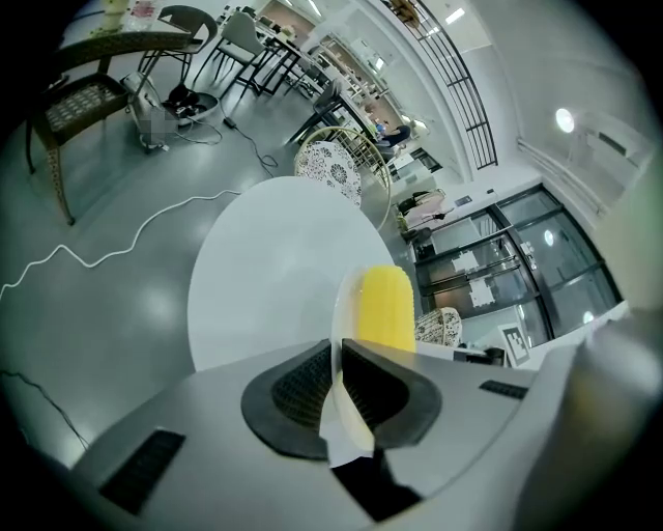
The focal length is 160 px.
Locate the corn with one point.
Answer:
(384, 309)

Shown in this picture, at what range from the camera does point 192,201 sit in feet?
2.012

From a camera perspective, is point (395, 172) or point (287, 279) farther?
point (395, 172)

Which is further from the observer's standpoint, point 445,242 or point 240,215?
point 445,242

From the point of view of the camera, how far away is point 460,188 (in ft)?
11.987

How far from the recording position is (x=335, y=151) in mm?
624

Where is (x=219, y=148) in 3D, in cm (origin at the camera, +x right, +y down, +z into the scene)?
(-77.9, -79.1, 78.6)

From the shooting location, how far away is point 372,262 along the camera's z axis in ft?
1.198

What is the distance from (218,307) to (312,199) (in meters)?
0.215

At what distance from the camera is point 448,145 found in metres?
3.287

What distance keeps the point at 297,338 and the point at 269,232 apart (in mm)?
122

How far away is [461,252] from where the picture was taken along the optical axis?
3.241m

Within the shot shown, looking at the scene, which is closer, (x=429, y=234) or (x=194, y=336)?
(x=194, y=336)

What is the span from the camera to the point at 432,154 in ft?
14.280

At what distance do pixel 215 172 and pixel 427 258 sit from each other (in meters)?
4.441

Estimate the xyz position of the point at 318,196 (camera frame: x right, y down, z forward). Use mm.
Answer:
(-27, -124, 272)

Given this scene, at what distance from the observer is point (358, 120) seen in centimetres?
125.4

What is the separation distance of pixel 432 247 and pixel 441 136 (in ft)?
11.034
